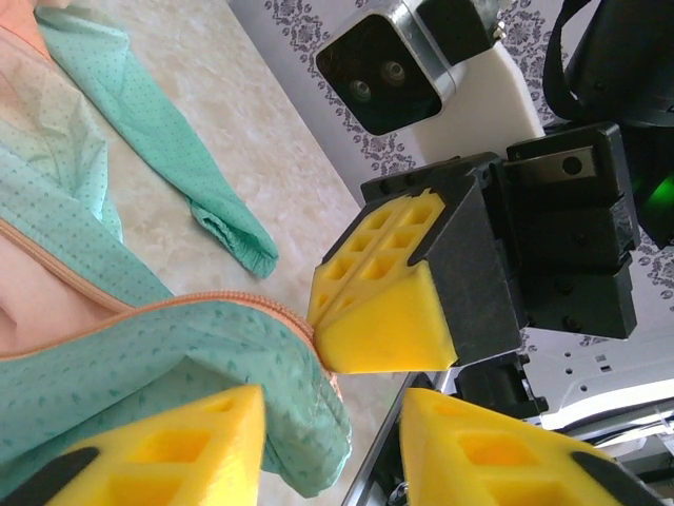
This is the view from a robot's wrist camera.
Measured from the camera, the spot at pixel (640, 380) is 0.358 metres away.
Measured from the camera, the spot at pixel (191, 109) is 0.475 metres away.
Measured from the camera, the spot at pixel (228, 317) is 0.114 metres away.
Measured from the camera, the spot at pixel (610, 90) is 0.167 metres away.
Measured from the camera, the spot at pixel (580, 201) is 0.134 metres away.
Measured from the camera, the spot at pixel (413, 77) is 0.142 metres away.
